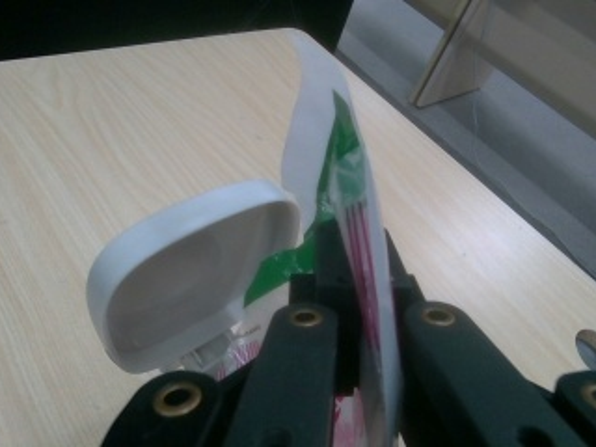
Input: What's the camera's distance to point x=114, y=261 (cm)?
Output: about 10.5 cm
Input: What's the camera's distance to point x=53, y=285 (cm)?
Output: about 27.2 cm
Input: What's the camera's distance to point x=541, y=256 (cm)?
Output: about 41.6 cm
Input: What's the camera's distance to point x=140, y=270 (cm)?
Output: about 10.7 cm
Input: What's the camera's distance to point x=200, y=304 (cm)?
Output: about 15.3 cm
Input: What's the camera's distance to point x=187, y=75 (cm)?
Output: about 44.6 cm
